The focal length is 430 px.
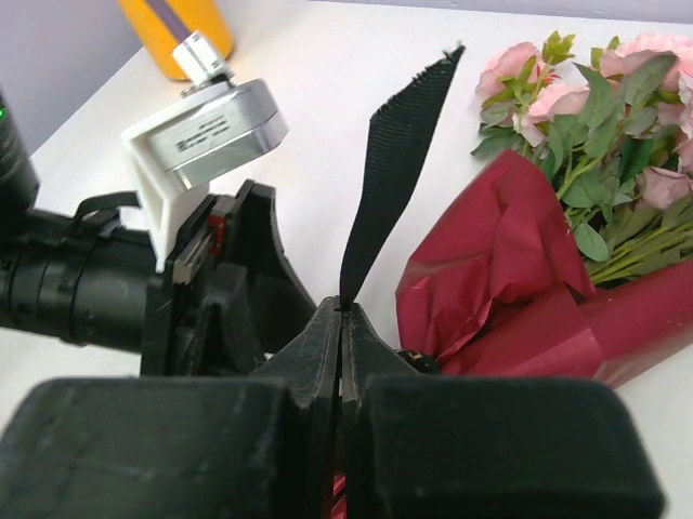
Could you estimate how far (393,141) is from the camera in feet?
0.35

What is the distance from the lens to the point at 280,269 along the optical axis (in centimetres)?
23.9

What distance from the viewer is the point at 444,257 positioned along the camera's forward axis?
278 mm

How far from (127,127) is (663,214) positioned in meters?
0.64

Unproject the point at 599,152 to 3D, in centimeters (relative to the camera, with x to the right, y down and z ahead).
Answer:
(18.9, -8.0, 31.6)

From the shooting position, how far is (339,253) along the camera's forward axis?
403mm

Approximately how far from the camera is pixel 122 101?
0.64m

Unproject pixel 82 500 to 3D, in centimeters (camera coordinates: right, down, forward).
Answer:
(-1.8, 1.7, 2.9)

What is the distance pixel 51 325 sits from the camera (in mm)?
174

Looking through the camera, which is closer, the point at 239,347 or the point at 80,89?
the point at 239,347

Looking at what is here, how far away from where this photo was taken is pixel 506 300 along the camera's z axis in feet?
0.81

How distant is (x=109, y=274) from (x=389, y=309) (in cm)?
23.3

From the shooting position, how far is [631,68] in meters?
0.33

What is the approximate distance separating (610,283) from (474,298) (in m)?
0.13

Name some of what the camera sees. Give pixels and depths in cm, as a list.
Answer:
- black ribbon [395,162]: 10.8 cm

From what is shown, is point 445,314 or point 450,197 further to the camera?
point 450,197

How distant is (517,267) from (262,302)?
0.503ft

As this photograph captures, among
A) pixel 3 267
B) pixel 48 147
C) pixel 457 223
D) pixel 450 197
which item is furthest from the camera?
pixel 48 147
